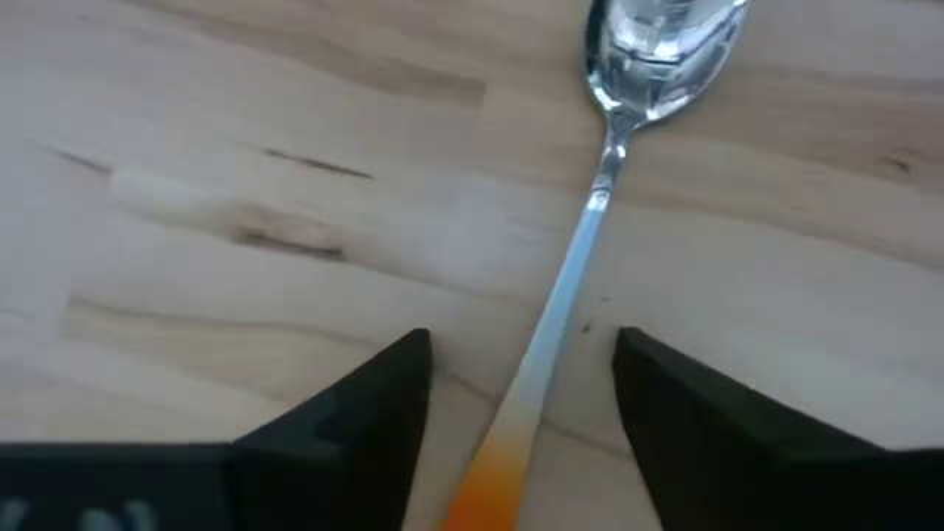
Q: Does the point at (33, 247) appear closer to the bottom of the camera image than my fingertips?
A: No
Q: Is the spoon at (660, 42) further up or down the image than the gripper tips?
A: Up
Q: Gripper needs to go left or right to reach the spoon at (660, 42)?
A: Right
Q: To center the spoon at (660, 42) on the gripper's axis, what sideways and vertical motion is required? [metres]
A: Right 0.027 metres; up 0.065 metres
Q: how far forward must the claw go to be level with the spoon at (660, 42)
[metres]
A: 0.012 metres
